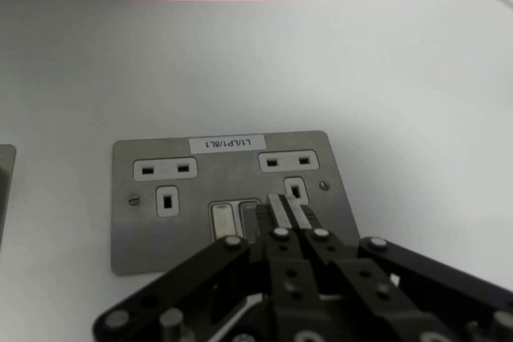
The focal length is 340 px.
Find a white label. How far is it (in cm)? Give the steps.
Location: (243, 143)
Edge pixels: (190, 146), (265, 141)
Apparent size = √((265 − 190)² + (146 − 141)²) = 75 px
Actual size ≈ 5.1 cm
Distance from the camera = focal length × actual size ÷ apparent size = 340 × 5.1 ÷ 75 = 23.1 cm
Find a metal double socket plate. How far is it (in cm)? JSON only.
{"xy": [156, 241], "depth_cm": 19.2}
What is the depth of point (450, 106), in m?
0.259
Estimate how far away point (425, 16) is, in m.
0.306
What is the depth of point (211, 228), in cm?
19.8
